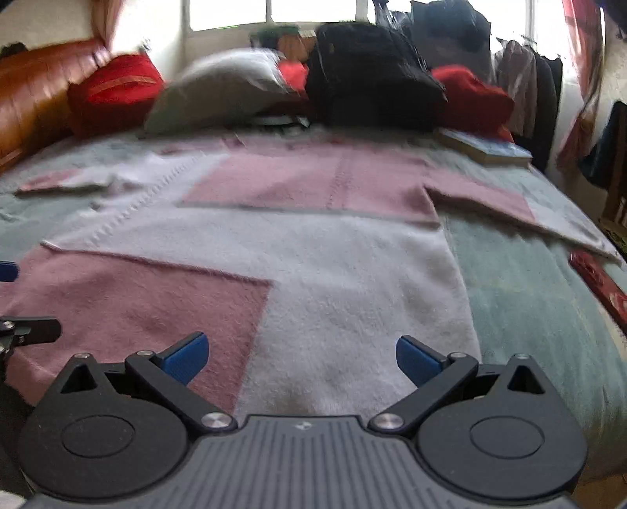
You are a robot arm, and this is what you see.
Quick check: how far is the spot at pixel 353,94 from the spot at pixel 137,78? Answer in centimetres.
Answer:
90.6cm
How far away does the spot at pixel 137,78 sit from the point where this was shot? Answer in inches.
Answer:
33.4in
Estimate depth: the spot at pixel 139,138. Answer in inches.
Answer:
22.3in
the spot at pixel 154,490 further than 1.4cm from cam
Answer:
yes
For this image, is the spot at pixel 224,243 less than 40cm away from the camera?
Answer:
yes
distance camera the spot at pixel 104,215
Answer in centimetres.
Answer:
26.0cm
